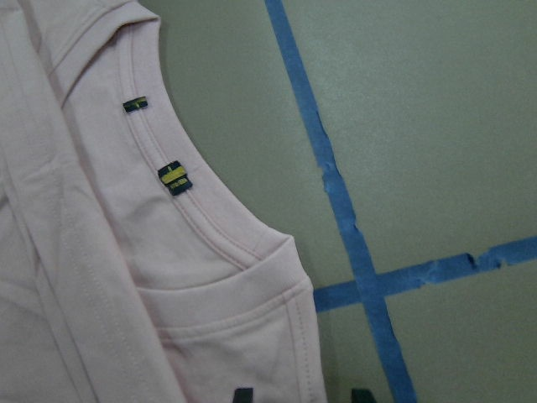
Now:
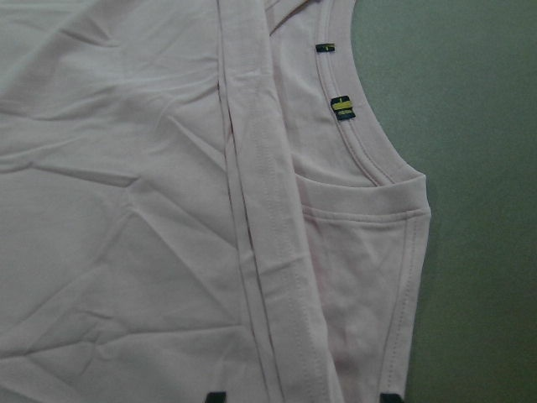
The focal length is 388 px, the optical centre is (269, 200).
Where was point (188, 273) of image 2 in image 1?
out of view
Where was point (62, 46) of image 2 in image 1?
out of view
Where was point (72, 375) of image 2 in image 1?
out of view
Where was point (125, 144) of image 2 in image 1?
out of view
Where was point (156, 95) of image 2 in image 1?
out of view
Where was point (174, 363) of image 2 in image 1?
out of view
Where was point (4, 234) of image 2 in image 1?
out of view
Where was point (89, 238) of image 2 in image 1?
out of view
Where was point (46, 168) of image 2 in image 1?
out of view
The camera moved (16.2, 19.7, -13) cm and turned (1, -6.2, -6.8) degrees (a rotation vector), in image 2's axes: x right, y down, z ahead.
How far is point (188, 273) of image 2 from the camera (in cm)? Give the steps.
In image 1: out of view, so can't triangulate
Depth ≈ 20.8 cm
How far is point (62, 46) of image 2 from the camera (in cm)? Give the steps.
In image 1: out of view, so can't triangulate
Depth ≈ 27.6 cm
